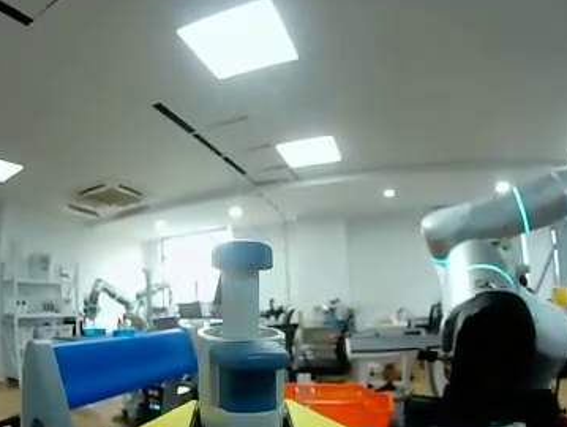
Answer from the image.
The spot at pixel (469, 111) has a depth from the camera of 2.76 m.
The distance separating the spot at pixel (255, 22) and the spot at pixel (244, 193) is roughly 2.93 m.
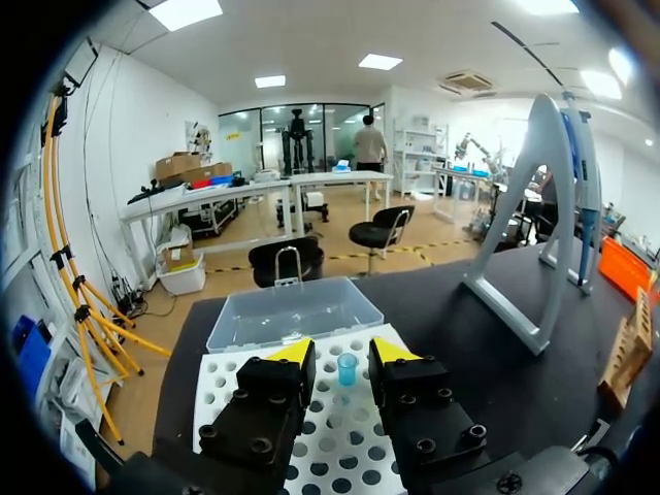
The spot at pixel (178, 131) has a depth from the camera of 2.34 m.
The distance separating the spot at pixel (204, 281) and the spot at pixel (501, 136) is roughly 3.99 m.
